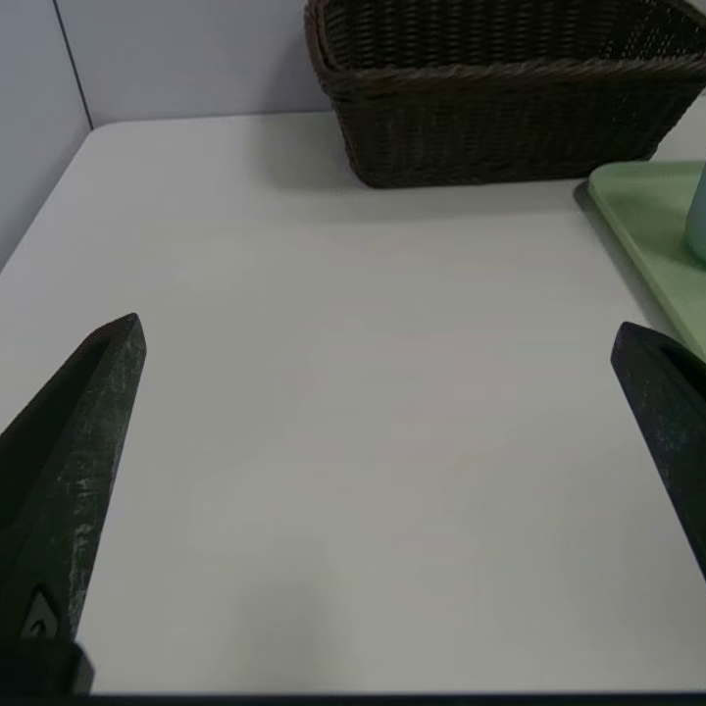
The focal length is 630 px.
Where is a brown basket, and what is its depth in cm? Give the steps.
Pixel: (487, 91)
Edge pixels: (327, 93), (698, 93)
Size in pixels = 698 − 327 = 371 px
True size ≈ 25.7 cm
Depth = focal length × true size / size in pixels = 630 × 25.7 / 371 = 43.6 cm
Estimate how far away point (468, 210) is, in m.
0.47
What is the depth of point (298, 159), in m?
0.55
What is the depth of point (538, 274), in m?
0.41
